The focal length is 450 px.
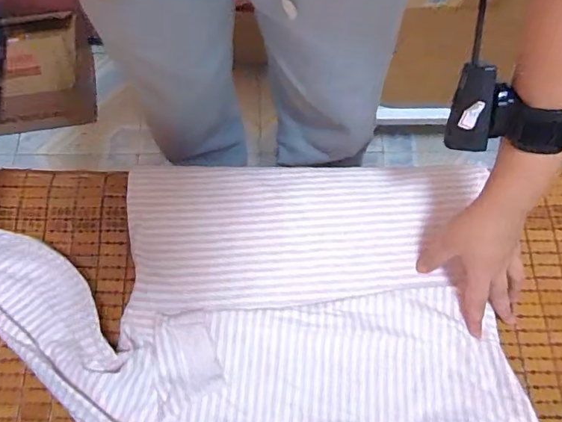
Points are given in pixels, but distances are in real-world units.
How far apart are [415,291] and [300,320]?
130 millimetres

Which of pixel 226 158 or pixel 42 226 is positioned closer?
pixel 42 226

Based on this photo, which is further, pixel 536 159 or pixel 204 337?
pixel 204 337

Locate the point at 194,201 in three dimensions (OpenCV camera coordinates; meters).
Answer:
(-0.103, -0.011, 0.521)

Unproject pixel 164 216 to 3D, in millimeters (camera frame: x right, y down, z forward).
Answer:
(-134, 6, 507)

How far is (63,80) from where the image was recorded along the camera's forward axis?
38.46 inches

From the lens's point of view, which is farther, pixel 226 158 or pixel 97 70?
pixel 97 70

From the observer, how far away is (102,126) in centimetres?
110.1

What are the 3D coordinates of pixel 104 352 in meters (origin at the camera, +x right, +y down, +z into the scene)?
(-0.170, 0.135, 0.419)

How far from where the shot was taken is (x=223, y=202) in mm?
523

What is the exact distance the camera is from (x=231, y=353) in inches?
18.22

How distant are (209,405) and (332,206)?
0.840 ft

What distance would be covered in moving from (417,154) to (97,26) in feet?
2.86

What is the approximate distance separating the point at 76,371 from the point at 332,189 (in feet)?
1.12

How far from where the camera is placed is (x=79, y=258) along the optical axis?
1.599 feet

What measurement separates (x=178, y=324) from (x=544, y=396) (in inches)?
15.19

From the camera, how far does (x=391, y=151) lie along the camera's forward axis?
1.16m

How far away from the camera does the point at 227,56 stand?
0.58 m

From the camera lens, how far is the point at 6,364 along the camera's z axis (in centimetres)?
45.0

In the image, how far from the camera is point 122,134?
1.10 meters

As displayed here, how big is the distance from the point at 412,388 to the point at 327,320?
10.6 cm

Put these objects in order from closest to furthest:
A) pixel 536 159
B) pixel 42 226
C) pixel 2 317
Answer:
pixel 536 159 → pixel 2 317 → pixel 42 226

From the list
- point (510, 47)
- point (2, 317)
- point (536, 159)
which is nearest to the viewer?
point (536, 159)
